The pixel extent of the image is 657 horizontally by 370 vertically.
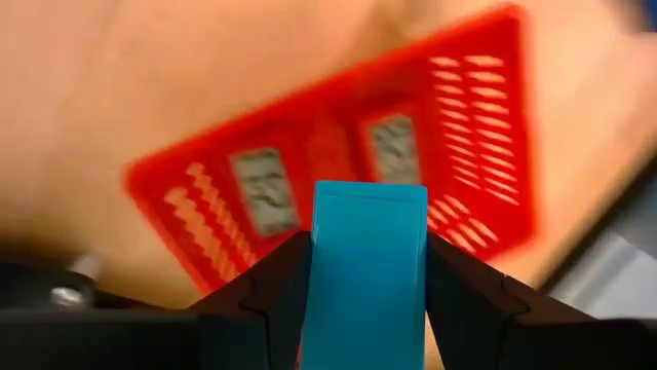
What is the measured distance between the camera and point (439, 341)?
0.086 metres

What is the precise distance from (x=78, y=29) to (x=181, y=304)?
5.99 inches

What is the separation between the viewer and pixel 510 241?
166 millimetres

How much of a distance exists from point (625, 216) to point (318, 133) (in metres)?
0.269

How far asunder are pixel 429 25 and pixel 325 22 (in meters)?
0.055

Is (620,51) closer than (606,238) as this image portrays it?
Yes

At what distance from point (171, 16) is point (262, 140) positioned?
2.60 inches

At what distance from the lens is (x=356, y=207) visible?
9.6 cm

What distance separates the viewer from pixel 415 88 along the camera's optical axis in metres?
0.175

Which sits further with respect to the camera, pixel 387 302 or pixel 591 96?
pixel 591 96

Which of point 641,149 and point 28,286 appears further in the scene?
point 641,149

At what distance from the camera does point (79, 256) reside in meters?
0.174

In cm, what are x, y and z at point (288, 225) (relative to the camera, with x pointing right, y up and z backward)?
(-2.4, -2.1, -19.1)

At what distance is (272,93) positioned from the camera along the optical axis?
0.165 m

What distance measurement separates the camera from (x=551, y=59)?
195 millimetres

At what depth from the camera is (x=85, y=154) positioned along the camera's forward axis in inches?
6.13

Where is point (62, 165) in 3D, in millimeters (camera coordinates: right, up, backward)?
(-127, 11, -155)

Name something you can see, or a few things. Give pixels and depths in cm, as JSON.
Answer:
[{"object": "teal block", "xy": [366, 269], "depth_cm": 9.4}]
